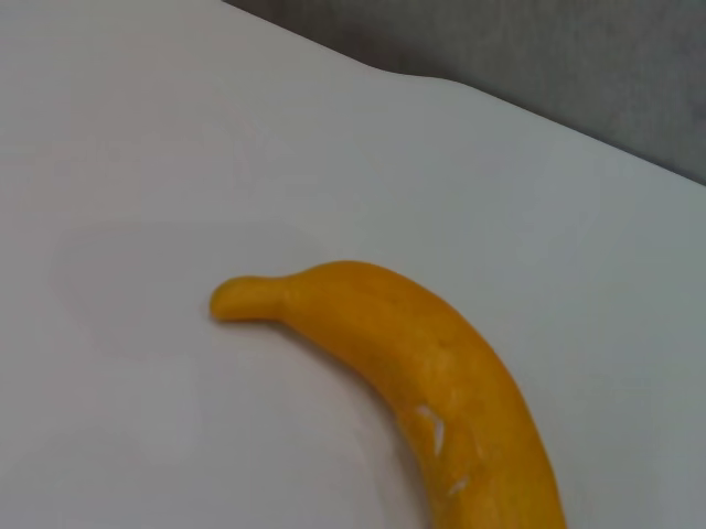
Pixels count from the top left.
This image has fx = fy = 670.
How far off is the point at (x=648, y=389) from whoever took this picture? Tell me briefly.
Roughly 27.8 centimetres from the viewpoint.
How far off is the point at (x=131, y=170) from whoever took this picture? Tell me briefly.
Roughly 29.6 centimetres from the viewpoint.
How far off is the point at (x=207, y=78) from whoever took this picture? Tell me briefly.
Roughly 35.6 centimetres from the viewpoint.
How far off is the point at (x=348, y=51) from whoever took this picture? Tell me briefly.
Roughly 44.1 centimetres from the viewpoint.
